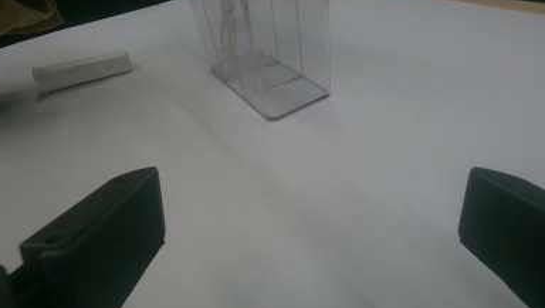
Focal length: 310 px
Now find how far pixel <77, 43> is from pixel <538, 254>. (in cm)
about 53.6 centimeters

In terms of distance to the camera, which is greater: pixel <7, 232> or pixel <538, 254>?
pixel <7, 232>

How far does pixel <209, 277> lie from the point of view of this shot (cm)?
about 14.3 centimeters

